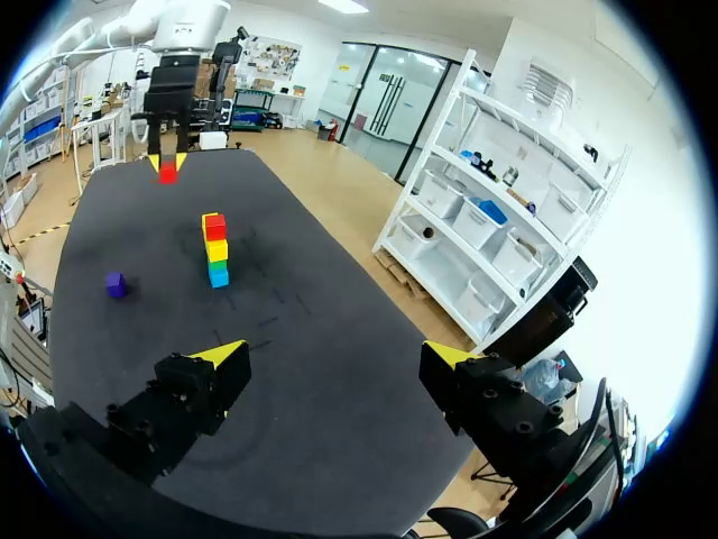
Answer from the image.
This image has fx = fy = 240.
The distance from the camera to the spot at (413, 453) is 26 cm.
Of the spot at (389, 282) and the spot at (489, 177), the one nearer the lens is the spot at (489, 177).
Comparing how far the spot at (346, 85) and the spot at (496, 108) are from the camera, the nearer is the spot at (496, 108).
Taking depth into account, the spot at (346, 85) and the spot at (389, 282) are 369 cm apart.
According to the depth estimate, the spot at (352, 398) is 32 cm from the camera.
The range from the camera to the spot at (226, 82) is 223 cm.
